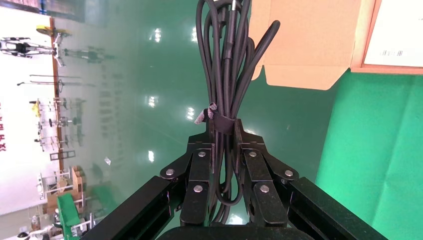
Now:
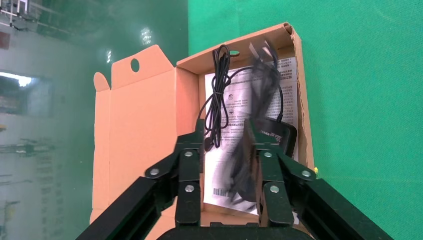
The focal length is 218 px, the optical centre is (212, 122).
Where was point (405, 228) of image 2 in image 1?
out of view
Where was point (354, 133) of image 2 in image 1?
out of view
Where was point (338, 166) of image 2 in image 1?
out of view
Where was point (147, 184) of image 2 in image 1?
on the gripper
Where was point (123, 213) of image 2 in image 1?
on the gripper
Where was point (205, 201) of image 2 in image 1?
[368, 60]
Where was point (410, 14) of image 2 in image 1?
out of view
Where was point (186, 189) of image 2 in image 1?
on the gripper
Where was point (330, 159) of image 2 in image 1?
out of view
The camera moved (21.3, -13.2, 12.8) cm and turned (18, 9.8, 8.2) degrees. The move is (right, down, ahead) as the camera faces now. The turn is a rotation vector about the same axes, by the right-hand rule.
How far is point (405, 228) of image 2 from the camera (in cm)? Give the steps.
Same point in image 1: out of view, so can't triangulate
Depth ≈ 19.7 cm
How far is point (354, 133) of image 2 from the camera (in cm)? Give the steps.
Same point in image 1: out of view, so can't triangulate
Depth ≈ 22.3 cm
